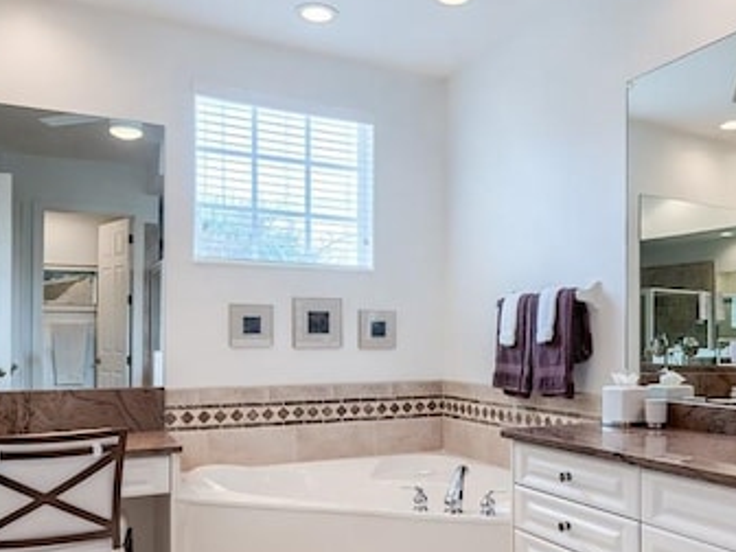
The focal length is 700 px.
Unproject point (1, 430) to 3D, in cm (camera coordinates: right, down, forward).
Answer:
(-147, 64, 302)

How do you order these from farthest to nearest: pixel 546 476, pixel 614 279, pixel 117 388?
pixel 117 388 > pixel 614 279 > pixel 546 476

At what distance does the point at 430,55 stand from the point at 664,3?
1358 millimetres

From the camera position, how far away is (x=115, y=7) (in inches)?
130

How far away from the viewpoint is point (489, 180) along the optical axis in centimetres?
345

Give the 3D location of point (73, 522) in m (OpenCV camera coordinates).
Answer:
(-0.97, 0.83, 2.42)

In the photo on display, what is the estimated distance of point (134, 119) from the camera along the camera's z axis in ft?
10.9

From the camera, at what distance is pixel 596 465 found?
73.0 inches

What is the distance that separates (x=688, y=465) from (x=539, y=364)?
1.26 metres

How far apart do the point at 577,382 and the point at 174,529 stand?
167cm

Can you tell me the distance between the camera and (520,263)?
3.16m

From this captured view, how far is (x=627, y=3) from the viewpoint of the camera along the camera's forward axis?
8.59ft

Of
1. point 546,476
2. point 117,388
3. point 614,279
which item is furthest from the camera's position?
point 117,388

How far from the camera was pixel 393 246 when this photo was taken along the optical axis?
372 centimetres

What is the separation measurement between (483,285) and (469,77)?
3.52 feet

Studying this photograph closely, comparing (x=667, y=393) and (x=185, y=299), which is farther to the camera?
(x=185, y=299)

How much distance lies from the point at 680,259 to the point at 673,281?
80 mm

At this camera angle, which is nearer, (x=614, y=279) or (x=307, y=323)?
(x=614, y=279)

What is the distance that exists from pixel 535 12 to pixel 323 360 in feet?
6.13

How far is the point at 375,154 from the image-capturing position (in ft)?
12.3

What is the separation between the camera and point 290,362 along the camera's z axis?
11.4 ft

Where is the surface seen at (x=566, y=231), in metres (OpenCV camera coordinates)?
(0.83, -0.18, 2.88)
